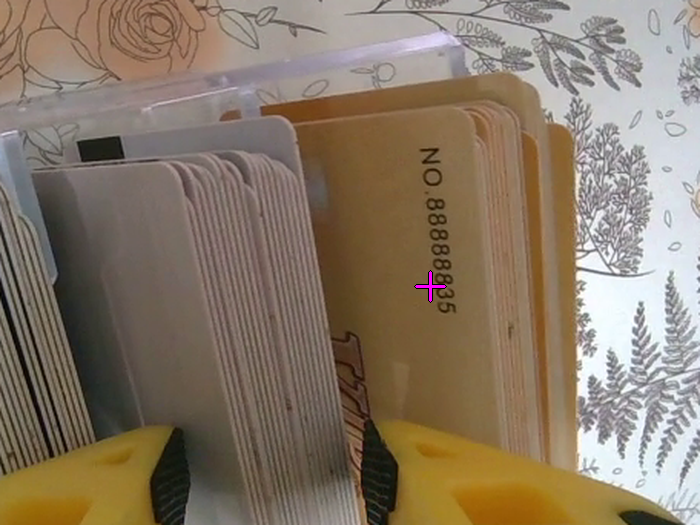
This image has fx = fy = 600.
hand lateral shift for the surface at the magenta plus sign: Right 1.0 inches.
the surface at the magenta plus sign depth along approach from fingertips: 0.6 inches.
